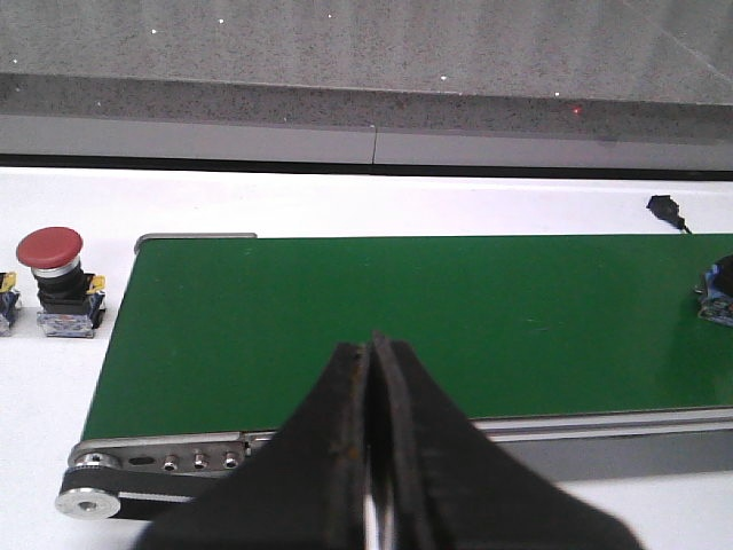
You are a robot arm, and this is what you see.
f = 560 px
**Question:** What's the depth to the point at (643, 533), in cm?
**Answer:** around 32.2 cm

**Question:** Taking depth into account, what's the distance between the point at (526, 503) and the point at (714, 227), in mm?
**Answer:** around 602 mm

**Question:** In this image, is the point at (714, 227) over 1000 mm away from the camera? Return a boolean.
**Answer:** false

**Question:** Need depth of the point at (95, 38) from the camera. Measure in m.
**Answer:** around 0.562 m

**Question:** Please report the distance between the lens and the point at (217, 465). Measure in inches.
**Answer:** around 11.0 in

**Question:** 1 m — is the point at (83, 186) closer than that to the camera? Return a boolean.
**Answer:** true

